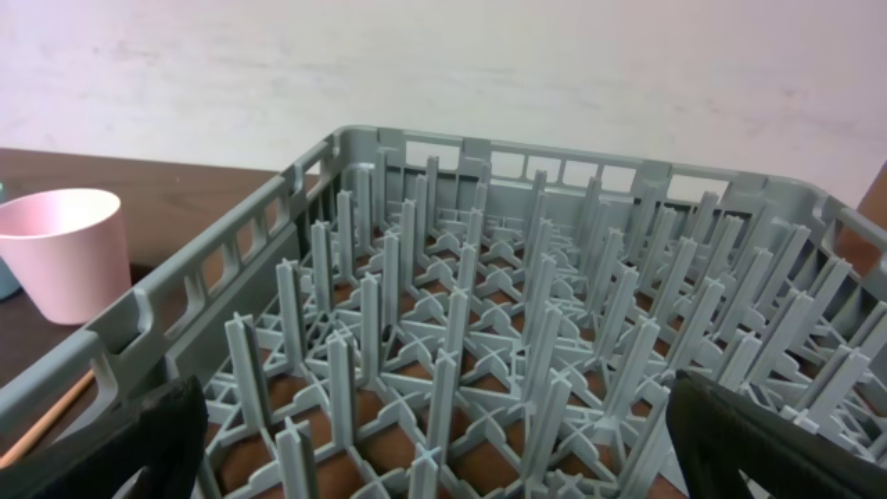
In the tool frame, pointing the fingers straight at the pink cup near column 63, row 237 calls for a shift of 0.248 m left and 0.045 m down.
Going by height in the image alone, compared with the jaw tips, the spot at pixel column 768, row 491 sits lower.
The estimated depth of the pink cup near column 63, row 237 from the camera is 0.292 m.
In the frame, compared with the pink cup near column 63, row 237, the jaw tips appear lower.
